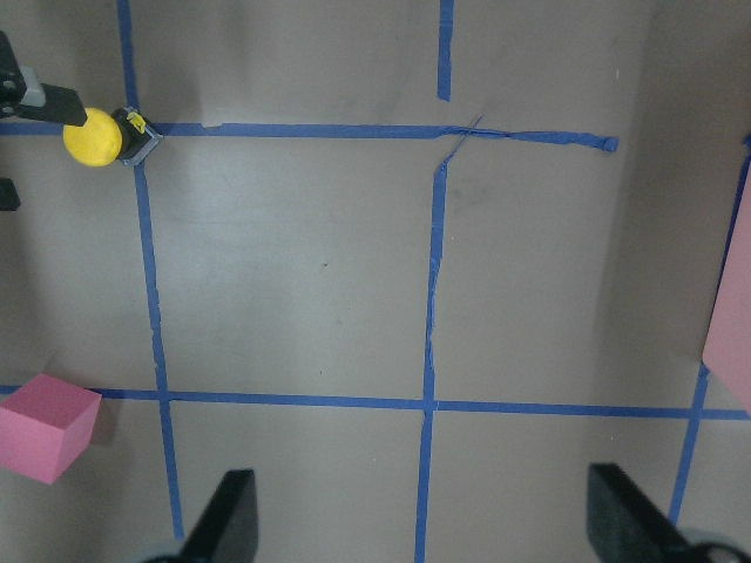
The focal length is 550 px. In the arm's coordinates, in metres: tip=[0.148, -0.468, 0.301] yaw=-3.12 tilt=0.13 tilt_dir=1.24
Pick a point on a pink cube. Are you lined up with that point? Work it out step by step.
Pink cube: pixel (48, 419)
Spot straight below the gripper: (410, 271)
Gap right in the image ≈ -0.307 m
Gap up in the image ≈ -0.114 m
Image right, in the arm's axes = (cos(yaw), sin(yaw)) = (cos(-3.12), sin(-3.12)) = (-1.000, -0.022)
Image up, in the arm's axes = (-sin(yaw), cos(yaw)) = (0.022, -1.000)
Move = gap right × image right + gap up × image up = -0.307 × (-1.000, -0.022) + (-0.114) × (0.022, -1.000) = (0.304, 0.121) m
New position = tip + move = (0.148, -0.468) + (0.304, 0.121) = (0.452, -0.347) m
Distance to move = √(0.304² + 0.121²) = 0.327 m
Lined up (within 0.02 m)? 0.327 ≥ 0.02, so no
